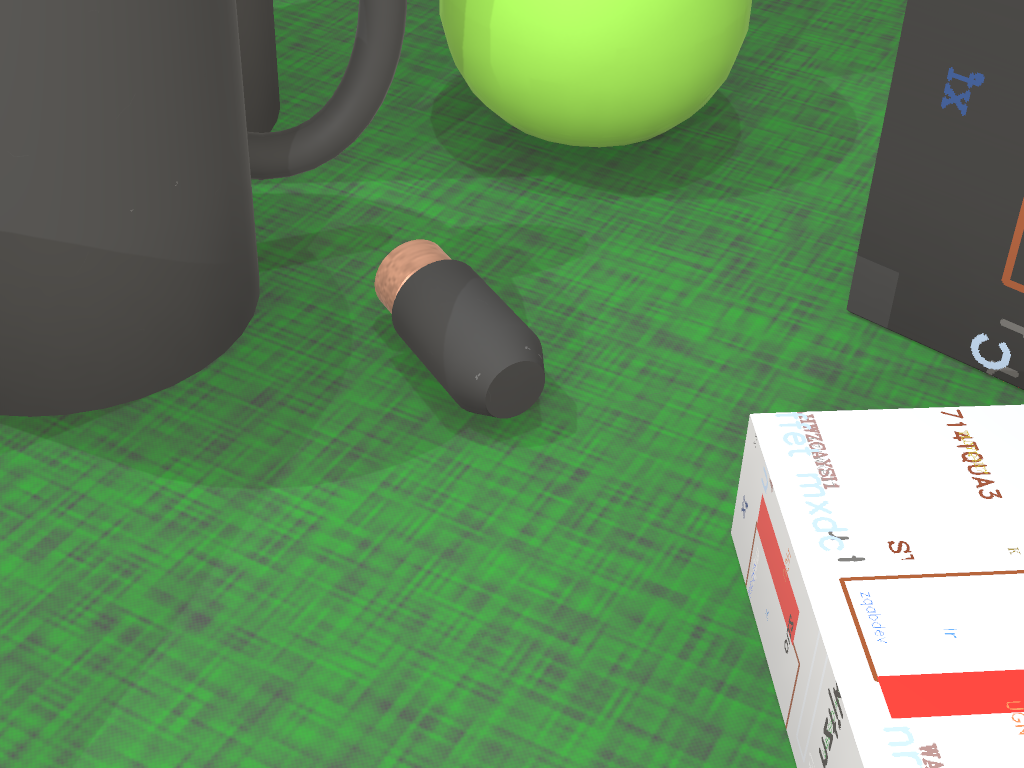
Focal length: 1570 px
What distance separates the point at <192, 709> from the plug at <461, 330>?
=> about 0.090 m
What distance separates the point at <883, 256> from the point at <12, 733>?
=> about 0.194 m
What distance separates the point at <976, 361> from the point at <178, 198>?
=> about 0.165 m
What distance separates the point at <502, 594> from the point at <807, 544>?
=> about 0.057 m
